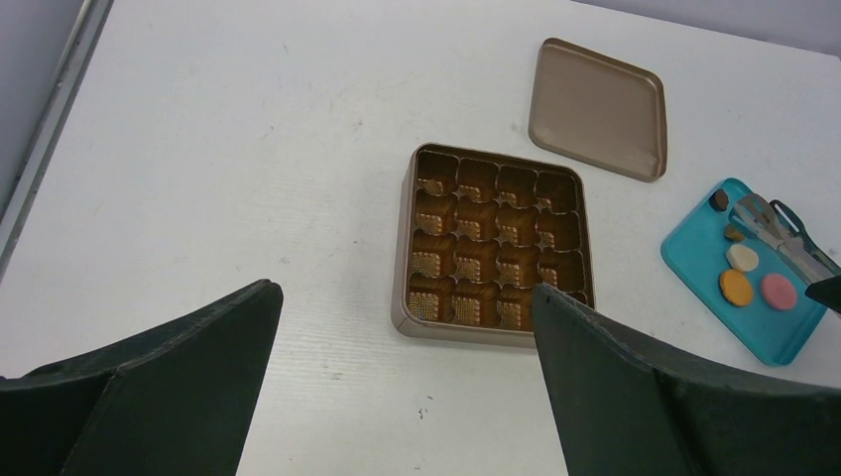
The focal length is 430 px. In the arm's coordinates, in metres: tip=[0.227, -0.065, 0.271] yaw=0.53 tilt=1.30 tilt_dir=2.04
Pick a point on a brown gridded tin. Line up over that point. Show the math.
Brown gridded tin: at (495, 238)
Going straight down, the gripper lands at: (351, 376)
Error right in the picture ≈ 0.137 m
Error up in the picture ≈ 0.139 m
Picture right, in the arm's axes = (cos(yaw), sin(yaw)) = (cos(0.53), sin(0.53)) = (0.863, 0.506)
Picture up, in the arm's axes = (-sin(yaw), cos(yaw)) = (-0.506, 0.863)
Move = error right × picture right + error up × picture up = 0.137 × (0.863, 0.506) + 0.139 × (-0.506, 0.863) = (0.048, 0.189) m
Goal = tip + move = (0.227, -0.065) + (0.048, 0.189) = (0.275, 0.124) m
Distance to move = √(0.048² + 0.189²) = 0.195 m
Lined up already (within 0.02 m)? 0.195 ≥ 0.02, so no
